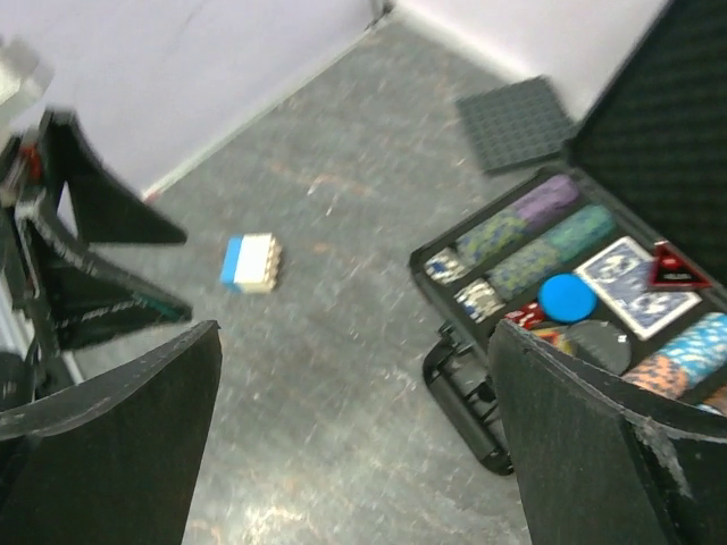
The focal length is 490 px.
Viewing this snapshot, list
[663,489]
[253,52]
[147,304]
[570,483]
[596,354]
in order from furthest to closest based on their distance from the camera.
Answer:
[253,52] → [596,354] → [147,304] → [570,483] → [663,489]

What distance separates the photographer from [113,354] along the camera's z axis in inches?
24.67

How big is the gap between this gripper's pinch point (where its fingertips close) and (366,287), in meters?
0.447

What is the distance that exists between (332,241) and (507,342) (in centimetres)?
51.6

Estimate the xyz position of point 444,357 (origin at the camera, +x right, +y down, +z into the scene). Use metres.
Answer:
(0.083, 0.086, 0.501)

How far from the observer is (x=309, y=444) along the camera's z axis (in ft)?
1.709

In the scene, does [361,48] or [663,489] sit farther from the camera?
[361,48]

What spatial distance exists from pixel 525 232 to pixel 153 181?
61.5cm

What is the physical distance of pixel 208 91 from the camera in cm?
78.6

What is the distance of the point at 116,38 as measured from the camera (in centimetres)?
65.1

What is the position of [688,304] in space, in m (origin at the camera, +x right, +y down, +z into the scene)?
(0.301, 0.030, 0.452)

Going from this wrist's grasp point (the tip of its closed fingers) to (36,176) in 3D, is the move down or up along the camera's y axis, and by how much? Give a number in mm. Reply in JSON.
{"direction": "up", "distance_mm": 75}

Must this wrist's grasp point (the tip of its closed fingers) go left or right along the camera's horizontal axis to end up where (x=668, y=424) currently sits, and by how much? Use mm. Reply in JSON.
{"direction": "right", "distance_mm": 47}

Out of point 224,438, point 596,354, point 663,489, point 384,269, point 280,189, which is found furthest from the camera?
point 280,189

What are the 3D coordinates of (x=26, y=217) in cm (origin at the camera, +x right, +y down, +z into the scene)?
(-16.8, -2.7, 24.1)

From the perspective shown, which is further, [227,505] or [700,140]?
[227,505]

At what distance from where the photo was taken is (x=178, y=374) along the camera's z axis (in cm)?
11.2

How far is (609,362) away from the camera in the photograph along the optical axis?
440 millimetres

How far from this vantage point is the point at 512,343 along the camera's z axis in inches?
4.97

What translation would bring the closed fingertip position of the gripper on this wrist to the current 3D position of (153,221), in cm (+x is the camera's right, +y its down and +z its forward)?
(-15.9, -5.6, 22.7)

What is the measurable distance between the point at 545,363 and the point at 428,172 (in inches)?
22.70

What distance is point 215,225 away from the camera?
2.277ft

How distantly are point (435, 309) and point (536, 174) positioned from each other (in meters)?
0.193

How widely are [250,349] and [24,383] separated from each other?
0.757ft

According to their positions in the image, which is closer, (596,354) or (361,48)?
(596,354)

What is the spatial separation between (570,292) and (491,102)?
0.319 metres

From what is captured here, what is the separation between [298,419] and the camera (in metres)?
0.536
